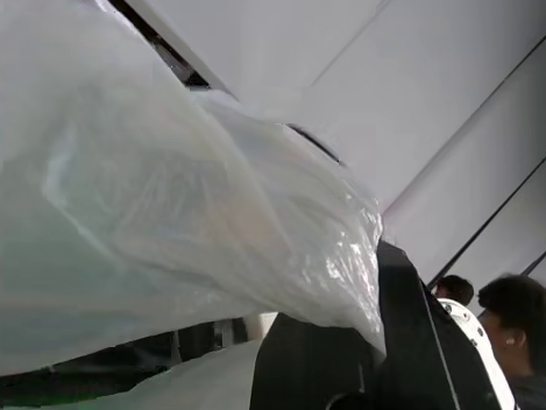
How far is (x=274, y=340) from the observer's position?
66 mm

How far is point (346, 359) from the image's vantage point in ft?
0.207

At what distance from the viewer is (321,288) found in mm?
66

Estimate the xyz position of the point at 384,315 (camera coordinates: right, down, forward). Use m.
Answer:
(0.016, 0.016, 0.066)

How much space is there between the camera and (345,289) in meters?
0.066

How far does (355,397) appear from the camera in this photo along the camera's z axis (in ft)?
0.198

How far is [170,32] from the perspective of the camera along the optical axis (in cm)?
97.5

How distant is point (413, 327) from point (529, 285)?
1029 mm

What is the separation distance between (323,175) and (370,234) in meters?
0.013

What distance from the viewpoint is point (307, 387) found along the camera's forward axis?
0.200ft

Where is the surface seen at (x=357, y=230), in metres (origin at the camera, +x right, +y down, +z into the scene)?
(0.013, 0.004, 0.068)

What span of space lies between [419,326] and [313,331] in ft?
0.049

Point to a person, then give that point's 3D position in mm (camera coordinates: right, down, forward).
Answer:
(527, 345), at (525, 290, 905)

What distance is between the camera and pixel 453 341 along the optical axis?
6.2 centimetres
